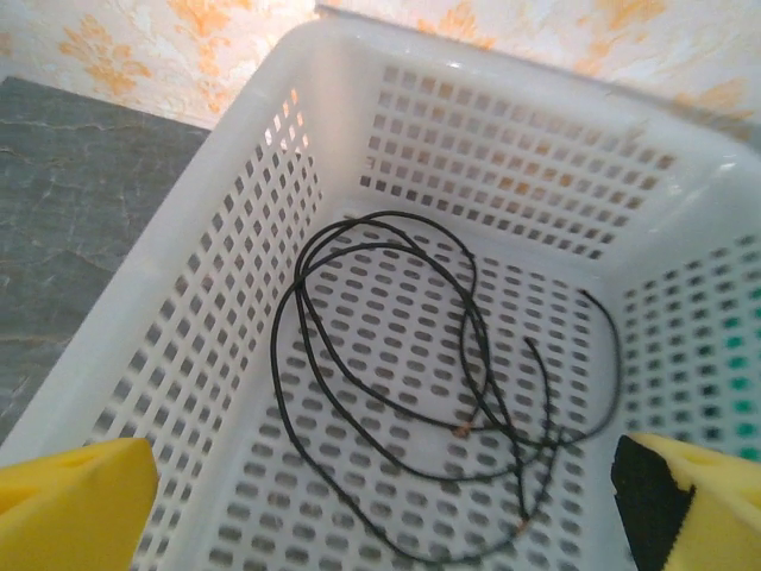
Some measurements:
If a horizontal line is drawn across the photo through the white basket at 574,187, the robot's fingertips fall below it.
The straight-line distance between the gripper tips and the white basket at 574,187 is 23.2 cm.
